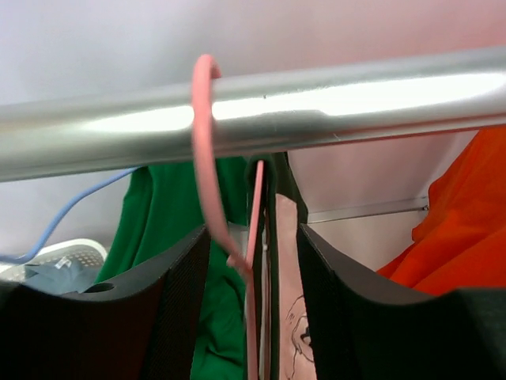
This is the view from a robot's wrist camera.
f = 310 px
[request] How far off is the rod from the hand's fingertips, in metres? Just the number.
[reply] 0.096
